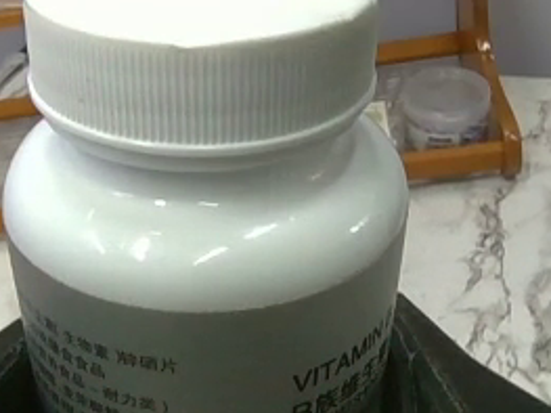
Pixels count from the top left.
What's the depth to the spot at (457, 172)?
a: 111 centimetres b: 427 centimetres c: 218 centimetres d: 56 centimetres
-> d
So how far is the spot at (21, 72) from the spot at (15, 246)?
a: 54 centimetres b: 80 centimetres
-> b
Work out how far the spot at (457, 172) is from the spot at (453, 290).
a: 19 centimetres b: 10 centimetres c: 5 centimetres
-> b
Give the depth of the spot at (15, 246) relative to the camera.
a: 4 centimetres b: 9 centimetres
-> b
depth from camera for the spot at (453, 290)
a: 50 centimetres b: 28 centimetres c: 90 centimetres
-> a
